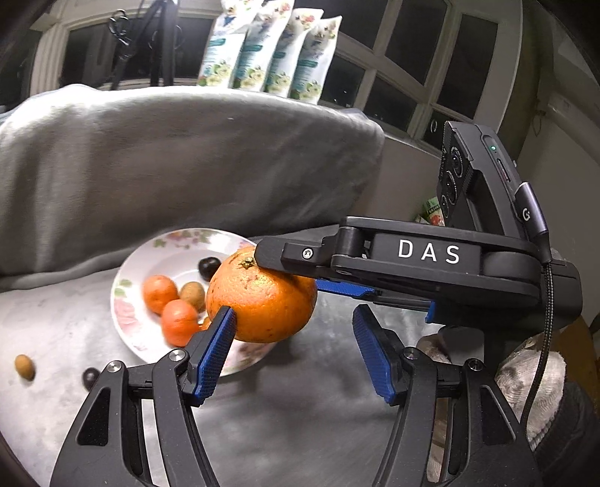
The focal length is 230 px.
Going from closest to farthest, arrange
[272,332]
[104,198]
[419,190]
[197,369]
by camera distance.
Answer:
[197,369] < [272,332] < [104,198] < [419,190]

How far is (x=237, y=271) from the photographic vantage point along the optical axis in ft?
0.416

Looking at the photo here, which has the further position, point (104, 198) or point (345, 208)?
point (345, 208)

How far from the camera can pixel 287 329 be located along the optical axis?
0.123 m

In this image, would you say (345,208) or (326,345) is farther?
(345,208)

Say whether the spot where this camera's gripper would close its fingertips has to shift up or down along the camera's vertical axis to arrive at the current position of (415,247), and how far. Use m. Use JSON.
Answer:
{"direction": "up", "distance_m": 0.035}

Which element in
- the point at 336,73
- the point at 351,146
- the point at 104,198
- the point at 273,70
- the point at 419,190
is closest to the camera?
the point at 104,198

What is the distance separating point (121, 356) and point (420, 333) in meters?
0.341

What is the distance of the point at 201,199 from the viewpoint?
250mm

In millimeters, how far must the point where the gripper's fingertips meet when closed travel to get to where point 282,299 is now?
15

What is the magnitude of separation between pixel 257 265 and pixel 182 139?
163mm

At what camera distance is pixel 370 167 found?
1.190ft

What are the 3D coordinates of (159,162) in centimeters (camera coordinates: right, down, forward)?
(-13.6, -8.7, 19.0)

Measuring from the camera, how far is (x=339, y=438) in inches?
5.61

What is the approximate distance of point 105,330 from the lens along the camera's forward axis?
0.515ft

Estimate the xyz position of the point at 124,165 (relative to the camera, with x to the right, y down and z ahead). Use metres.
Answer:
(-0.164, -0.081, 0.165)

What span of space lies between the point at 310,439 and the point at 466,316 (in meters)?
0.154

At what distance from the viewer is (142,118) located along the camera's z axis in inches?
6.00

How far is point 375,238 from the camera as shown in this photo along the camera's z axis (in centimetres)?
6.9

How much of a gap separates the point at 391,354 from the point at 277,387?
0.460 ft

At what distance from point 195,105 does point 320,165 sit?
0.189m

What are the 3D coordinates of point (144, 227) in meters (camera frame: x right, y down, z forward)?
(-0.177, -0.025, 0.227)

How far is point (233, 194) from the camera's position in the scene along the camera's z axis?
271 mm

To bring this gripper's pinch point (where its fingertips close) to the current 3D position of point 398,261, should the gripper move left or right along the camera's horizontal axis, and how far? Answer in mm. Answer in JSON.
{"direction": "right", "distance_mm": 31}

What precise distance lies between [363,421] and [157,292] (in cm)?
21.8

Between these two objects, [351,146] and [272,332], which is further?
[351,146]

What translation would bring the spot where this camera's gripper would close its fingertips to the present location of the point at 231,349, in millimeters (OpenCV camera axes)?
(-54, 52, 49)
